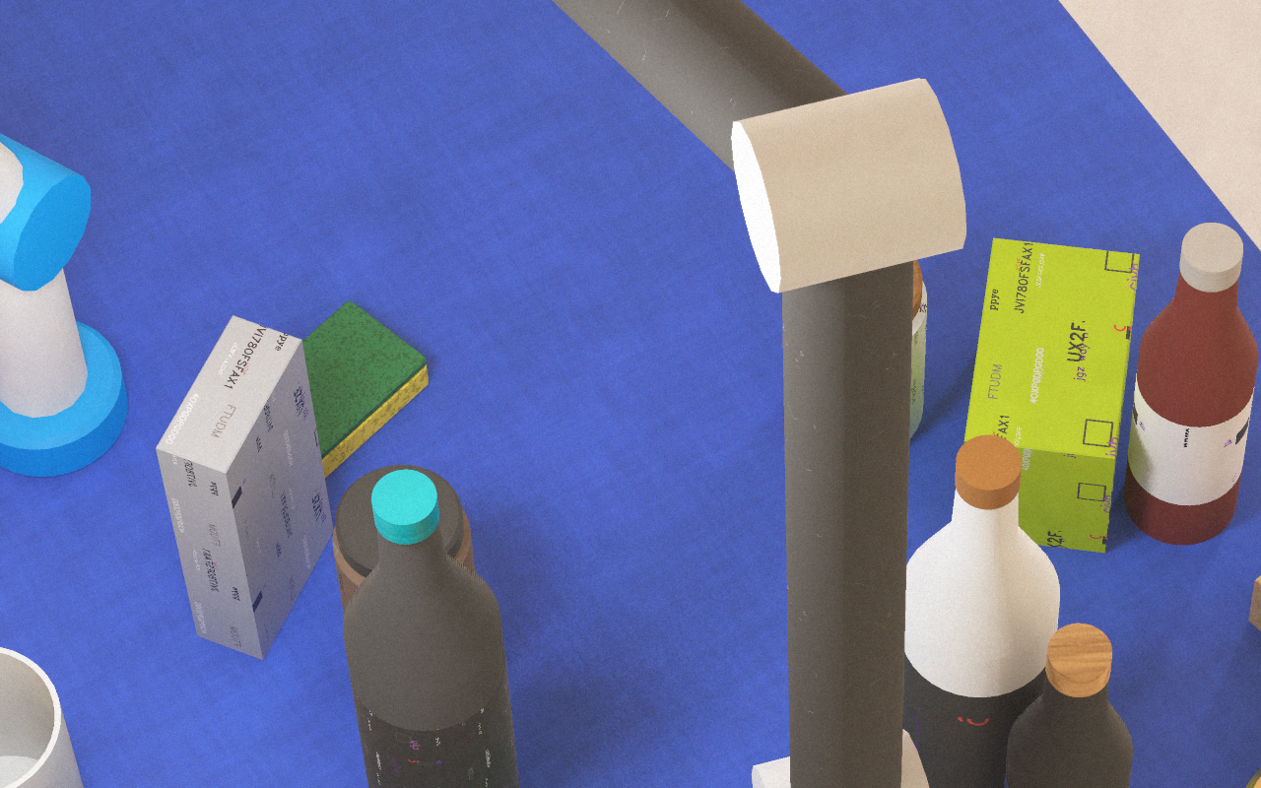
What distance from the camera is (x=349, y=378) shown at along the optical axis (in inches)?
96.26

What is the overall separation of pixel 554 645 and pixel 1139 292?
38.6cm

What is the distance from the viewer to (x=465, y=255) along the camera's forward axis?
2.519 metres

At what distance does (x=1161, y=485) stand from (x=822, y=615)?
43.4 cm

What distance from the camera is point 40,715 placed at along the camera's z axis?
2.297m

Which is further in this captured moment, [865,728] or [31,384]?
[31,384]

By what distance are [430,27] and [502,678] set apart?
54.0 centimetres

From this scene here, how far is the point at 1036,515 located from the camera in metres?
2.379

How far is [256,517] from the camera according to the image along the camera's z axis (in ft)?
7.522

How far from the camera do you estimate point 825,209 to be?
5.648 ft

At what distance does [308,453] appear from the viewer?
233.8 centimetres

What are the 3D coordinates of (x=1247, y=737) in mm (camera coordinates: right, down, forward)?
(317, 177, 2336)

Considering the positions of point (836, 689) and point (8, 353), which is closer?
point (836, 689)

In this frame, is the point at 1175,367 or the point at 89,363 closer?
the point at 1175,367

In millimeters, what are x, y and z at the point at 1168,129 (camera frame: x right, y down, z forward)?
(401, -197, 3383)

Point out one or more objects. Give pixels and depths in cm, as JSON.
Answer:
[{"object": "bottle", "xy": [976, 623], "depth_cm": 214.1}]

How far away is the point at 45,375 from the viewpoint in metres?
2.396

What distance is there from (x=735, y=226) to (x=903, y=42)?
15.9cm
